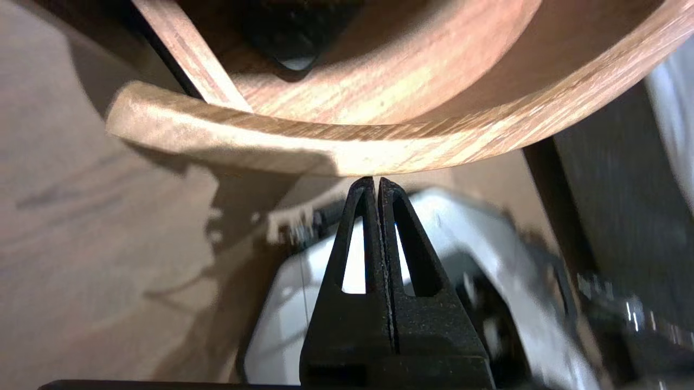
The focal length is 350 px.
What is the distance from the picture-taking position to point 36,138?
0.612m

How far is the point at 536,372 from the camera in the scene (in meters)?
0.557

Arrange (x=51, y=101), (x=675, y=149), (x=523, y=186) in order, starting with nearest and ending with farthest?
1. (x=675, y=149)
2. (x=51, y=101)
3. (x=523, y=186)

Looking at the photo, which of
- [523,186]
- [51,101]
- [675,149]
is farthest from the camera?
[523,186]

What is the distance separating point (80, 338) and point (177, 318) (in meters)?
0.177

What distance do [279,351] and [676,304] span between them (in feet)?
2.212

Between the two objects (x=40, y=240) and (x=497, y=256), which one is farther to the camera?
(x=40, y=240)

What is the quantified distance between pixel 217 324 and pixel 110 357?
0.209m

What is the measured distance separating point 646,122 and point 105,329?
973 mm

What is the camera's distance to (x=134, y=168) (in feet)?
2.148

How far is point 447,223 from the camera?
510mm

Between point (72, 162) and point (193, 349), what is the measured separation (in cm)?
42.3

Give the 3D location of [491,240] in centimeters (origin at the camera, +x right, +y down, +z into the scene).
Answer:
(21.9, 6.3, 52.2)

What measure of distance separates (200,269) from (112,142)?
28.8 cm

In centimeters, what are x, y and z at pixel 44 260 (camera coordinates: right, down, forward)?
(-55.1, 11.5, 63.6)

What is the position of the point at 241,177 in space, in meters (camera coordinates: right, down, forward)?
(-0.208, -0.042, 0.704)

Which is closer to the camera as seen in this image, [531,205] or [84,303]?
[84,303]

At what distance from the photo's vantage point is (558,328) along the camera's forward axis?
21.93 inches

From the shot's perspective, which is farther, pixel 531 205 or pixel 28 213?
pixel 531 205

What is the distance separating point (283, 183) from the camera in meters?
0.727

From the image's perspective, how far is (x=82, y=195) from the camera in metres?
0.639

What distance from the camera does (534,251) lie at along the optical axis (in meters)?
0.562

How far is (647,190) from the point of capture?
0.533 meters
